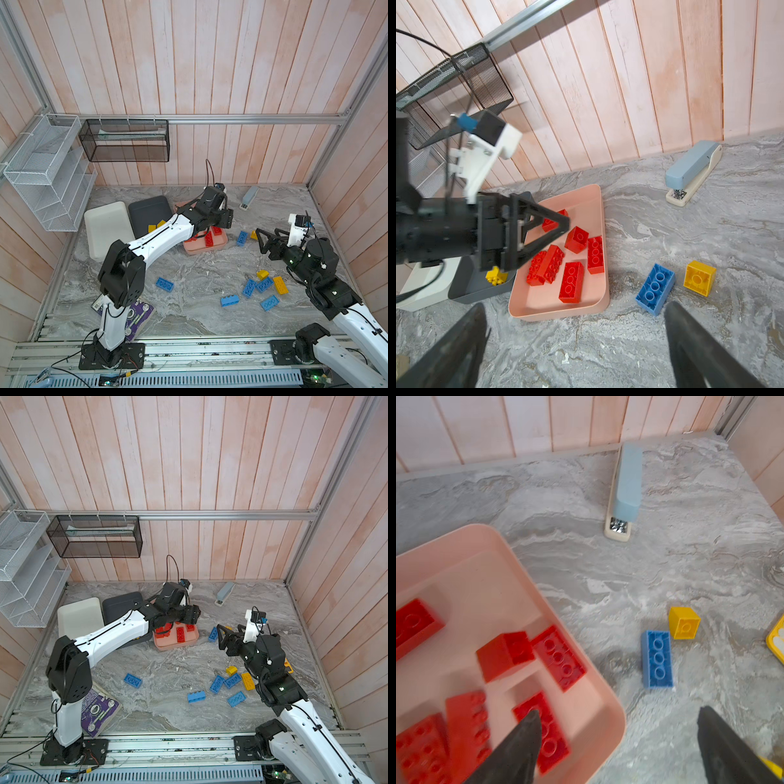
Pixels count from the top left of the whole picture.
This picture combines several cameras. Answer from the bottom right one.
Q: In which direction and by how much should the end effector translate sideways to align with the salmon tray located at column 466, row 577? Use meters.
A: left: 0.180 m
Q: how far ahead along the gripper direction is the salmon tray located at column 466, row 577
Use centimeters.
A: 18.3 cm
